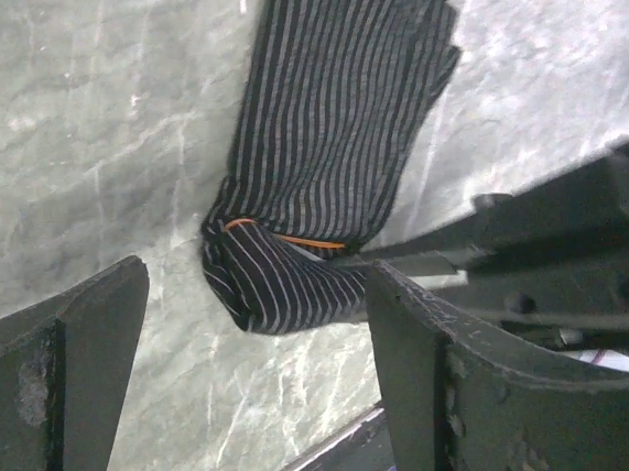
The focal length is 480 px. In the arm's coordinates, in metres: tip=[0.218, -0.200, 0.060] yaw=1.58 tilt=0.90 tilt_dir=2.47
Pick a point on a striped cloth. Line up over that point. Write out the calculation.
Striped cloth: at (357, 55)
Where the gripper would land: (178, 229)
Offset right in the picture ≈ 0.084 m
Offset up in the picture ≈ 0.070 m
Picture right, in the arm's axes = (cos(yaw), sin(yaw)) = (cos(1.58), sin(1.58)) = (-0.009, 1.000)
Picture up, in the arm's axes = (-sin(yaw), cos(yaw)) = (-1.000, -0.009)
Move = offset right × picture right + offset up × picture up = 0.084 × (-0.009, 1.000) + 0.070 × (-1.000, -0.009) = (-0.071, 0.083) m
Target = tip + move = (0.218, -0.200) + (-0.071, 0.083) = (0.147, -0.117) m
Length of the move = √((-0.071)² + 0.083²) = 0.109 m
Lined up already (within 0.02 m)? 0.109 ≥ 0.02, so no
